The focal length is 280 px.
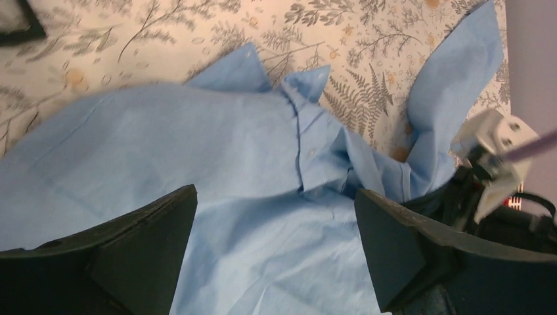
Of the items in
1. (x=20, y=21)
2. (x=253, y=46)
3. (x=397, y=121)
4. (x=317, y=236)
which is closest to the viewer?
(x=20, y=21)

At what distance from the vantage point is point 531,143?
0.192m

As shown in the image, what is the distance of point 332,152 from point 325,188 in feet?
0.140

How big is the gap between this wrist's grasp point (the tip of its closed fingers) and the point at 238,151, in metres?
0.104

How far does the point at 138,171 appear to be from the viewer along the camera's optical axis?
0.708ft

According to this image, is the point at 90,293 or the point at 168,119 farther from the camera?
the point at 168,119

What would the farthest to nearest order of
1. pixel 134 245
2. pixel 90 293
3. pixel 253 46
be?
pixel 253 46
pixel 134 245
pixel 90 293

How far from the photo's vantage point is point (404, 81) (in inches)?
16.20

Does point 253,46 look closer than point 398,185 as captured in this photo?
Yes

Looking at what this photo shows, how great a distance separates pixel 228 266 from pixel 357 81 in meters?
0.271

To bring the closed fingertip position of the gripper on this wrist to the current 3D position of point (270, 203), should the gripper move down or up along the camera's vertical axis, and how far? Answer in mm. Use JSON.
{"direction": "down", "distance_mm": 26}

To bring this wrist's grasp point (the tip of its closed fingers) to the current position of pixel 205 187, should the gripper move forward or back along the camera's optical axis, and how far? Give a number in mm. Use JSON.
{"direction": "forward", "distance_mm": 89}

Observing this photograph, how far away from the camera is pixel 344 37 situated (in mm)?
350

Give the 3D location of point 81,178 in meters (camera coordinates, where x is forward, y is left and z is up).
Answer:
(0.203, 0.144, -0.013)

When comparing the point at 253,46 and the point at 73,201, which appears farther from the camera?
the point at 253,46

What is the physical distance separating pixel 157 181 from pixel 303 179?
13.2cm

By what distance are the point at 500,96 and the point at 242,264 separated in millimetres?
601

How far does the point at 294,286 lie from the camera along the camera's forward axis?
32.5 centimetres

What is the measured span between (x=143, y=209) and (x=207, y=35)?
0.210 m

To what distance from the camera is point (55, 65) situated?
21.0 cm

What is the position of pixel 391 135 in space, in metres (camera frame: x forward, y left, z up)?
(0.404, -0.160, 0.036)

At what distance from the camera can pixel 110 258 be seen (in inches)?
2.96

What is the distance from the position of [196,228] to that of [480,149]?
0.780 ft

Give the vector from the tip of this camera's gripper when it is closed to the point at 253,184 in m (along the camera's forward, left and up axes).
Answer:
(0.108, 0.022, -0.003)

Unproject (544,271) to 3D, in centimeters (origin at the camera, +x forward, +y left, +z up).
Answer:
(4.5, -4.2, -1.8)

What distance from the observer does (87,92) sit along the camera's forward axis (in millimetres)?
221

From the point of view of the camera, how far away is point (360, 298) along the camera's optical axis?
1.250 ft
